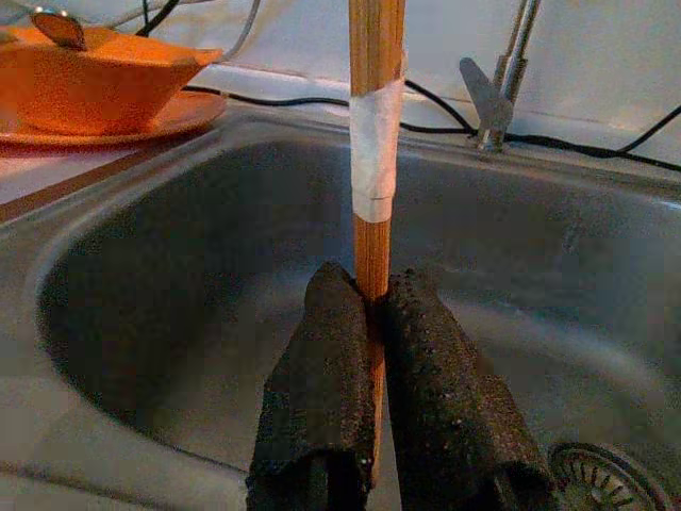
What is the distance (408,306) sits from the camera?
82 mm

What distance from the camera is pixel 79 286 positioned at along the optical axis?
0.617 feet

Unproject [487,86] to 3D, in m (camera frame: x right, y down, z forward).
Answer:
(0.130, -0.145, 0.373)

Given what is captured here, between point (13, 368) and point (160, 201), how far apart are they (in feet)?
0.523

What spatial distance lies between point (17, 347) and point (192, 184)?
188 millimetres

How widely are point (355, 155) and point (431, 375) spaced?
0.142 feet

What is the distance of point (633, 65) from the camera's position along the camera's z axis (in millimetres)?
423

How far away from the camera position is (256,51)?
0.471 meters

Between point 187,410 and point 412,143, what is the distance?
30.9 centimetres

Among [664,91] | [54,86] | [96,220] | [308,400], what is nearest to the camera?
[308,400]

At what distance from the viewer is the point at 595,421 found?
381 millimetres

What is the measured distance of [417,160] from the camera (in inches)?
15.82

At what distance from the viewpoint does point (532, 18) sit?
1.224 ft

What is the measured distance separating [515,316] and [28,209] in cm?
41.7

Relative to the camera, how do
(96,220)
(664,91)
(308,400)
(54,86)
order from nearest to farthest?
1. (308,400)
2. (96,220)
3. (54,86)
4. (664,91)

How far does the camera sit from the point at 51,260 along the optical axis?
0.173 metres

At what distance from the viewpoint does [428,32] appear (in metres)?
0.432

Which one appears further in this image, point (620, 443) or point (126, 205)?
point (620, 443)

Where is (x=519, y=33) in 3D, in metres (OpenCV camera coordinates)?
(0.161, -0.196, 0.380)

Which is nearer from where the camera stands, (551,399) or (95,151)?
(95,151)

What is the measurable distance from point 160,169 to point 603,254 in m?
0.388

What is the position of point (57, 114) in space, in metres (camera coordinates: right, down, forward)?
(-0.179, -0.087, 0.268)
